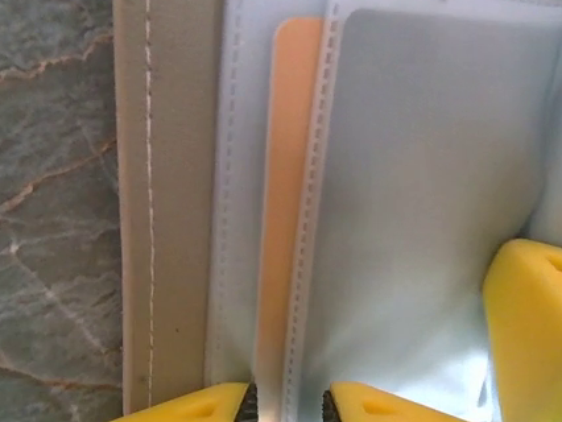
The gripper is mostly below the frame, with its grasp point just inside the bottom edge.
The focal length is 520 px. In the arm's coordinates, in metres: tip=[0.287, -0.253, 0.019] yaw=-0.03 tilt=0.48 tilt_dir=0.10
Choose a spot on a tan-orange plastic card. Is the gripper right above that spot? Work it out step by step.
Tan-orange plastic card: pixel (290, 199)
Spot straight below the gripper: (286, 403)
Error right in the picture ≈ 0.002 m
Error up in the picture ≈ 0.039 m
Picture right, in the arm's axes = (cos(yaw), sin(yaw)) = (cos(-0.03), sin(-0.03)) = (1.000, -0.030)
Picture up, in the arm's axes = (-sin(yaw), cos(yaw)) = (0.030, 1.000)
Move = error right × picture right + error up × picture up = 0.002 × (1.000, -0.030) + 0.039 × (0.030, 1.000) = (0.003, 0.039) m
Goal = tip + move = (0.287, -0.253) + (0.003, 0.039) = (0.290, -0.214) m
Length of the move = √(0.003² + 0.039²) = 0.039 m
Lined up (within 0.02 m)? 0.039 ≥ 0.02, so no
